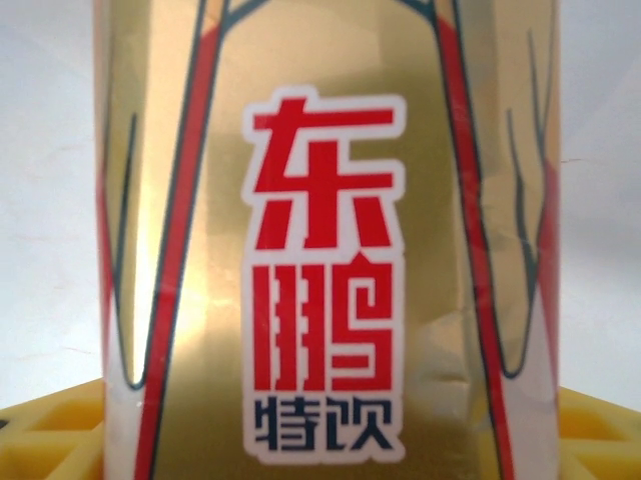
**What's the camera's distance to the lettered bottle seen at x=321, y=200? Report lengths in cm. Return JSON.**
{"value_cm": 5.0}

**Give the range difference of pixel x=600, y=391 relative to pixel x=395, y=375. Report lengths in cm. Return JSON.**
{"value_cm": 13.2}

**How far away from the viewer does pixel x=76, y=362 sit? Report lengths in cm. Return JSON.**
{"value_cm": 27.2}

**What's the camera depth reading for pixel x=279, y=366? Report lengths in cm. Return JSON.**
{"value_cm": 4.9}

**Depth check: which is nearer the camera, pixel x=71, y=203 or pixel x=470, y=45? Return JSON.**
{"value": "pixel x=470, y=45"}

